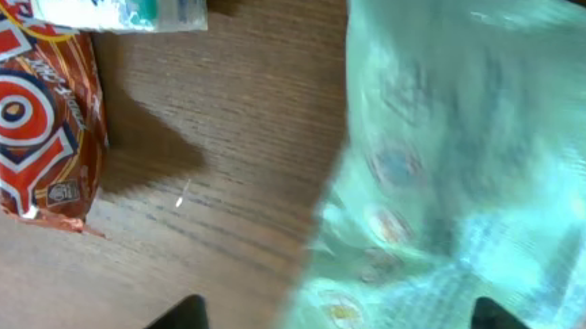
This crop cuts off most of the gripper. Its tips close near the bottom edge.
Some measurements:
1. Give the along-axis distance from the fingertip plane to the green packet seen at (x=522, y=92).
0.030 meters
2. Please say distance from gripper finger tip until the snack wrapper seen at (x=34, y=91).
0.140 meters
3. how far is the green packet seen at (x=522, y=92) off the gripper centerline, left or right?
right 0.044 meters
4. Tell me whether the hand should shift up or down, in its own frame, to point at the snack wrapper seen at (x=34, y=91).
up
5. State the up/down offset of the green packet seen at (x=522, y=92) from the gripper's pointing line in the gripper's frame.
up 0.042 meters
